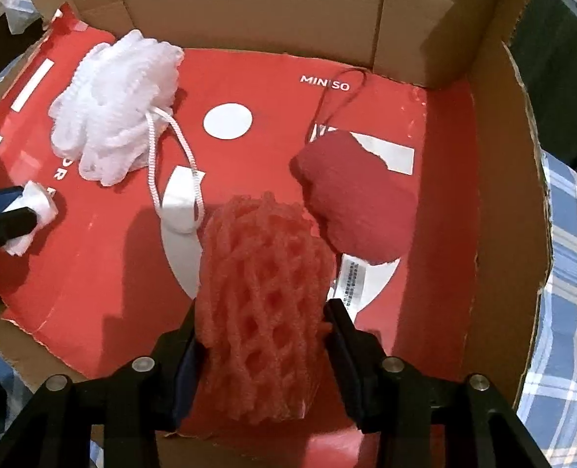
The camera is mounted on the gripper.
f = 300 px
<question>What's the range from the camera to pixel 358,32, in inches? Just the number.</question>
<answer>6.6</answer>
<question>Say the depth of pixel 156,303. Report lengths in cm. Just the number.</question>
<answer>14.3</answer>
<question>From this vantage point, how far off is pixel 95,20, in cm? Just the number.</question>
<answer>19.0</answer>
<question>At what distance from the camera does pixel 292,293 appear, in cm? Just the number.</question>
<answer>8.9</answer>
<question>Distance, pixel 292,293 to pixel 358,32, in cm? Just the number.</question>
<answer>17.9</answer>
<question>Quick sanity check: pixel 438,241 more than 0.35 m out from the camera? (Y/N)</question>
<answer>N.</answer>
